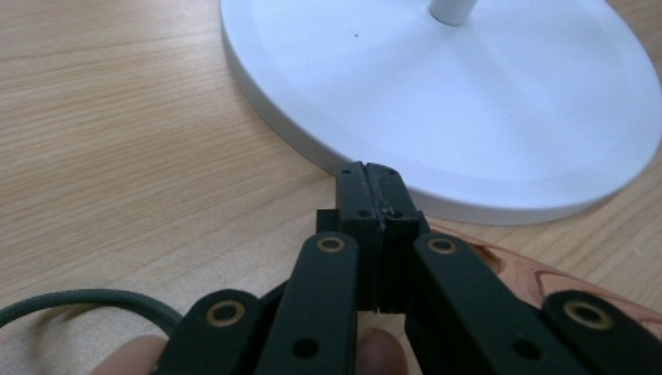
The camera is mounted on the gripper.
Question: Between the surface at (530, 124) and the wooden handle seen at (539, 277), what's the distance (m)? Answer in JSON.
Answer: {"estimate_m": 0.074}

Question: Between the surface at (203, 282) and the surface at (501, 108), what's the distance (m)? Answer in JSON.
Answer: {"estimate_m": 0.127}

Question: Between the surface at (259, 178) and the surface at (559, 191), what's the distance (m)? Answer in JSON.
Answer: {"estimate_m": 0.104}

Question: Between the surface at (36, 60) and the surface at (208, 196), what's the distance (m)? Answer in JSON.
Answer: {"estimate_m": 0.086}

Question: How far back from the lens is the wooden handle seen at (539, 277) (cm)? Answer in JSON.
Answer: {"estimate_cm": 8.5}

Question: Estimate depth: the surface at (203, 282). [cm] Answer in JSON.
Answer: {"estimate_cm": 9.4}

